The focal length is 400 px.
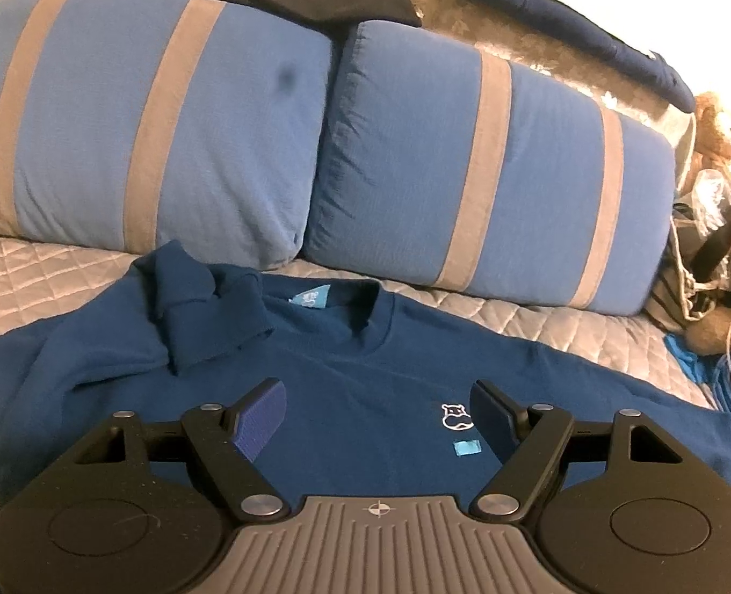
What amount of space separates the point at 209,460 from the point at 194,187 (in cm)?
35.3

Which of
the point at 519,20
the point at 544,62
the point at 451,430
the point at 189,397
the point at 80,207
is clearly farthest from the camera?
the point at 544,62

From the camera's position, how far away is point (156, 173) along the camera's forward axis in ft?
1.131

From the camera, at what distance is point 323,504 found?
0.061 meters

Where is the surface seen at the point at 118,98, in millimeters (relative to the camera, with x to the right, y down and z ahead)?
(-253, -200, 307)

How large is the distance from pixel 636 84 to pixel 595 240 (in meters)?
0.318

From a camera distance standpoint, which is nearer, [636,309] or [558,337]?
[558,337]

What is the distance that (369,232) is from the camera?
432mm

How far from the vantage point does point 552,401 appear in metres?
0.337

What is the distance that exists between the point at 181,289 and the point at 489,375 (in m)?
0.285

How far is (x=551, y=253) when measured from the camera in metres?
0.461

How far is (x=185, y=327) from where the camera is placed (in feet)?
0.921

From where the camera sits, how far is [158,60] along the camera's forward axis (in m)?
0.312

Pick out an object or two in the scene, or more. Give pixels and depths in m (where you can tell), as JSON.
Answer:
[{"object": "sweatshirt", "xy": [360, 367], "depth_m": 0.328}, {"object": "bed", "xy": [33, 281]}]

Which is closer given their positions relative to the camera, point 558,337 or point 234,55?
point 234,55

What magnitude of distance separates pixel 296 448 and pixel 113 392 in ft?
0.445

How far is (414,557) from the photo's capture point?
0.048 metres

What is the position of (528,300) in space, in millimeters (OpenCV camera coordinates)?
(213, 5, 487)
